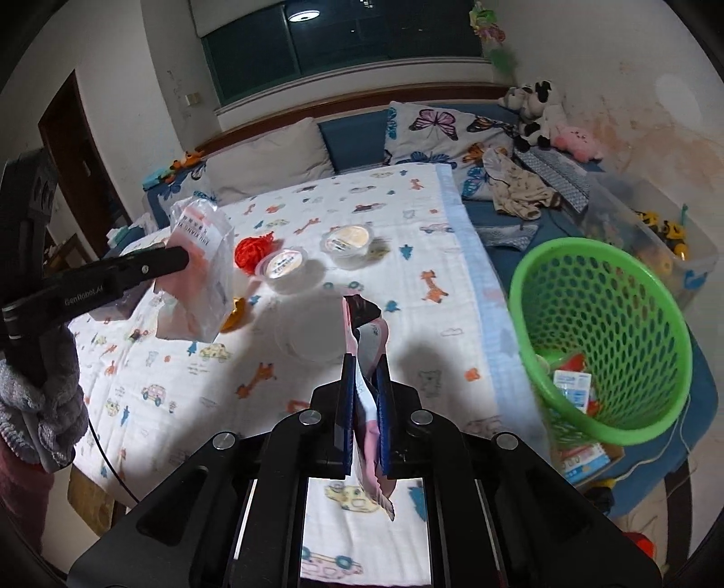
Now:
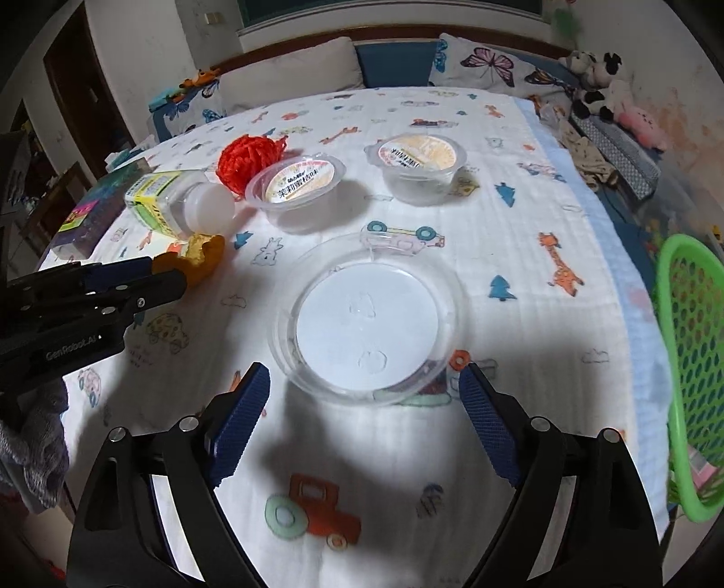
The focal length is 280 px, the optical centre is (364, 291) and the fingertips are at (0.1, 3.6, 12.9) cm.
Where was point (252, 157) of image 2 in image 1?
[255, 251]
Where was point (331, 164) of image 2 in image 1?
[300, 253]
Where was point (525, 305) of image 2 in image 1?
[405, 312]
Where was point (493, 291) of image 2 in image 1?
[387, 308]
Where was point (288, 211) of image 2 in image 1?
[280, 281]
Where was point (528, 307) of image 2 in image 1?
[407, 313]
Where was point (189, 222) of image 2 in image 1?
[224, 291]
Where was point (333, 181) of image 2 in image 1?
[302, 263]
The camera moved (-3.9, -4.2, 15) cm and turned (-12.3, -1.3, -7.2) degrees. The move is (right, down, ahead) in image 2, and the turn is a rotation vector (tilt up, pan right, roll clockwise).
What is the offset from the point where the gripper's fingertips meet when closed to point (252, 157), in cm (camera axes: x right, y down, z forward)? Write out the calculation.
Match in image 1: (255, 251)
Lens distortion: too large to triangulate
Depth by eye ≈ 19.0 cm
Right of the camera ≈ -8.8 cm
Down from the camera ≈ -10.5 cm
Offset = (right, down, depth) - fingertips = (-8.8, -10.5, 19.0) - (0.1, 3.6, 12.9) = (-8.9, -14.1, 6.1) cm
Would closing now pinch that exact spot? no
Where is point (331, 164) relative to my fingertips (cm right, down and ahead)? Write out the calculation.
Match in image 1: (300, 253)
Lens distortion: small
With the camera's turn undone = (300, 253) rotated by (12.3, 1.3, 7.2) degrees = (313, 181)
Disparity in x = 313 - 331 = -18 px
Pixels from centre = 313 - 364 = -51 px
Depth = (focal length × move right - pixels from centre × move ahead) / disparity = (280 × (-3.9) - (-51) × 15) / (-18) = (-1092 - (-765)) / (-18) = -327 / (-18) = 18.2 cm
Right of the camera ≈ -2.3 cm
Down from the camera ≈ -8.9 cm
Offset = (right, down, depth) - fingertips = (-2.3, -8.9, 18.2) - (0.1, 3.6, 12.9) = (-2.4, -12.5, 5.3) cm
Would closing now pinch that exact spot? no
